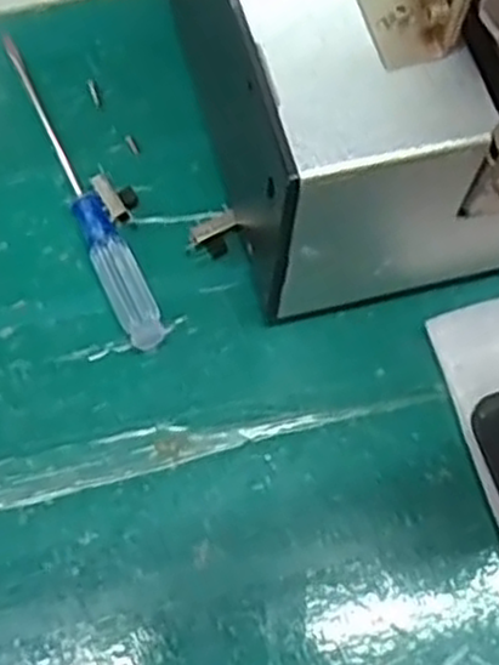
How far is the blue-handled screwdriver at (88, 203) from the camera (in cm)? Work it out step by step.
Edges: (4, 39), (156, 346)
Physical size across the view ≈ 11.0 cm
Size in pixels = √((156 − 4)² + (346 − 39)²) = 343 px
Focal length ≈ 890 px
Depth = focal length × physical size / size in pixels = 890 × 11.0 / 343 = 28.5 cm
